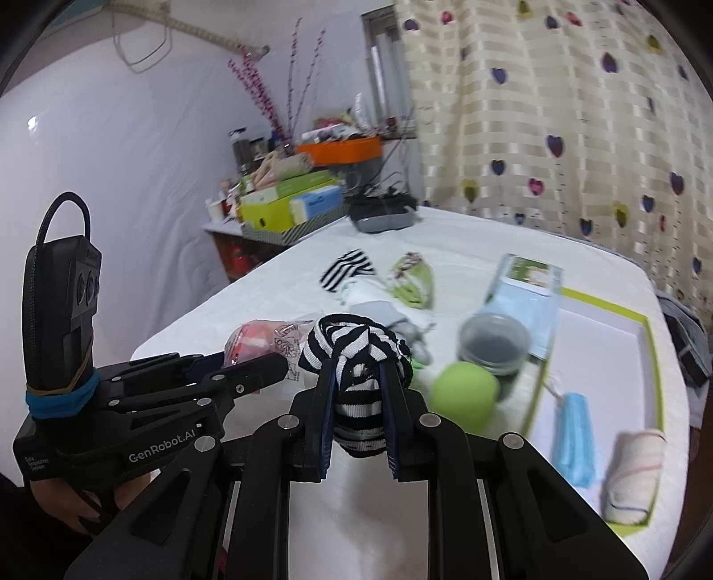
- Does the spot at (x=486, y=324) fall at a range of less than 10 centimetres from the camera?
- No
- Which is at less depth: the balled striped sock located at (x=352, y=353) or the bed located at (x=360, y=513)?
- The nearer one is the balled striped sock.
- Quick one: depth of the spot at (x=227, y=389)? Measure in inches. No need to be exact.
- That's 5 inches.
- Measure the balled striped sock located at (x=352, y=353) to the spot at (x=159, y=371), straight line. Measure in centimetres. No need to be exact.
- Somewhere around 13 centimetres.
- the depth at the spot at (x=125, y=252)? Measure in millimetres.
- About 838 millimetres from the camera.
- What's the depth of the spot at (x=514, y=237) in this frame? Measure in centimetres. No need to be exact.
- That's 49 centimetres.
